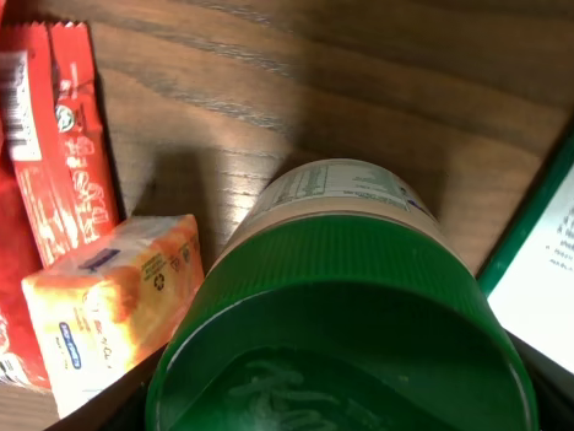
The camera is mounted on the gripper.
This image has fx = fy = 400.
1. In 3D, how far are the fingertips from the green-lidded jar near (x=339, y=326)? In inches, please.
Around 1.6 inches
